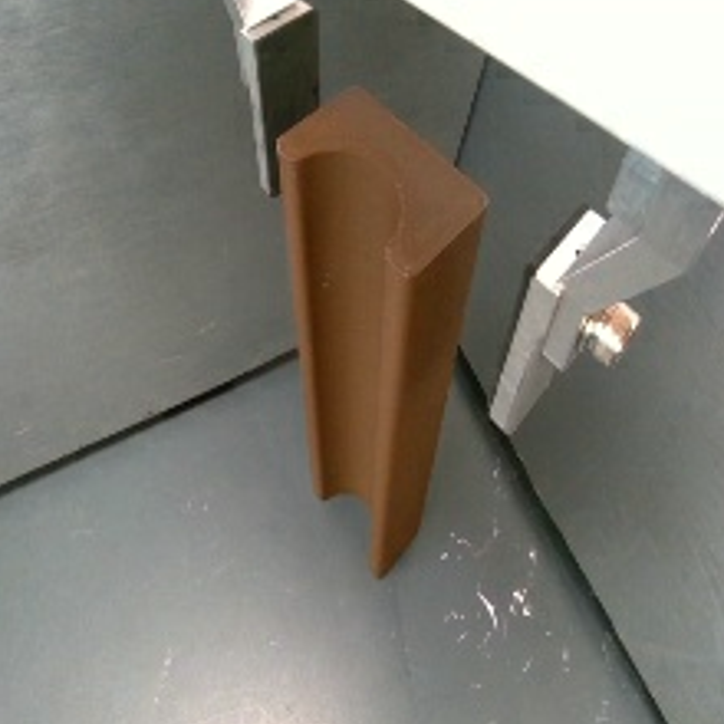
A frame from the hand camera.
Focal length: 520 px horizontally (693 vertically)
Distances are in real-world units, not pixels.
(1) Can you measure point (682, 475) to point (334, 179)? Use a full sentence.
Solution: The segment joining point (682, 475) and point (334, 179) has a length of 0.169 metres.
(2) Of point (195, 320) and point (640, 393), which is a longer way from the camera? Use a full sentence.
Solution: Comparing how far point (195, 320) and point (640, 393) are from the camera, the farther is point (195, 320).
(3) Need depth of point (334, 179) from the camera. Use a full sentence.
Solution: The camera sees point (334, 179) at a depth of 0.135 metres.
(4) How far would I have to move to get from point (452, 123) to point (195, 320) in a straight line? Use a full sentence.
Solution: distance from point (452, 123) to point (195, 320) is roughly 0.163 metres
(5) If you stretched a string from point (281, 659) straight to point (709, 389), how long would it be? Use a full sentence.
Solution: Going straight from point (281, 659) to point (709, 389) covers 0.194 metres.
